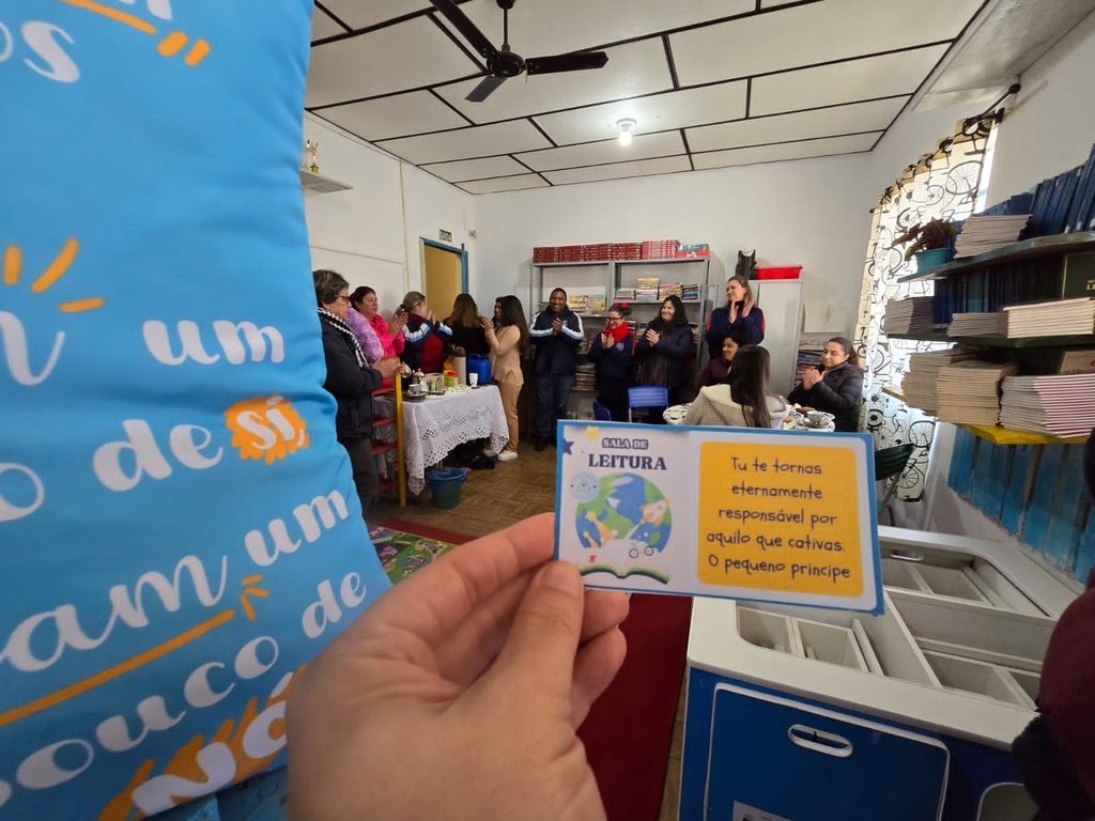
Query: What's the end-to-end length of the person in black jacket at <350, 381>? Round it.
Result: 1.4 m
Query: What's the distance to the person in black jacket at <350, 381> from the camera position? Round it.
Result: 2.9 m
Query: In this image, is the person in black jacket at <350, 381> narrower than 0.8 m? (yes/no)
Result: yes
